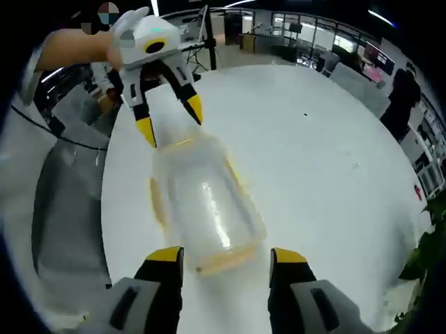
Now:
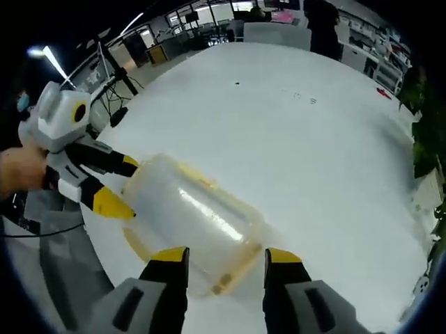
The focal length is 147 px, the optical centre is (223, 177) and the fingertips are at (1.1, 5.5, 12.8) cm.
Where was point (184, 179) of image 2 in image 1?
[223, 168]
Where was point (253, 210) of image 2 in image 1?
[263, 226]
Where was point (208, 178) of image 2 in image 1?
[244, 180]
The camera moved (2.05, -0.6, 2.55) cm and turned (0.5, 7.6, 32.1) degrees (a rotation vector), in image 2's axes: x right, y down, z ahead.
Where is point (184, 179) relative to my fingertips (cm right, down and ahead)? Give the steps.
In image 1: (223, 168)
Lens distortion: too large to triangulate
Depth by eye ≈ 25.0 cm
Right of the camera ≈ -6.9 cm
Down from the camera ≈ 0.2 cm
Offset = (right, down, depth) - fingertips = (-6.9, 0.2, 25.0) - (1.1, 5.5, 12.8) = (-8.0, -5.3, 12.2) cm
Would closing now pinch that exact spot? no
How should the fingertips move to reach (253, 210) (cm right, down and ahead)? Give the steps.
In image 1: (263, 226)
Lens distortion: small
Without the rotation = (263, 226) rotated by (-0.5, -7.6, -32.1) degrees = (263, 203)
Disparity in x = 263 - 253 = 10 px
Pixels from centre = 263 - 223 = 40 px
Depth = (focal length * move right - pixels from centre * move ahead) / disparity = (147 * 2.05 - 40 * 2.55) / 10 = (301.35 - 102) / 10 = 199.35 / 10 = 19.9 cm
Right of the camera = (x - centre x) * depth / focal length = (253 - 223) * 19.9 / 147 = 4.1 cm
Down from the camera = (y - centre y) * depth / focal length = (210 - 177) * 19.9 / 147 = 4.5 cm
Offset = (right, down, depth) - fingertips = (4.1, 4.5, 19.9) - (1.1, 5.5, 12.8) = (3.0, -1.0, 7.1) cm
Would closing now pinch that exact spot? no
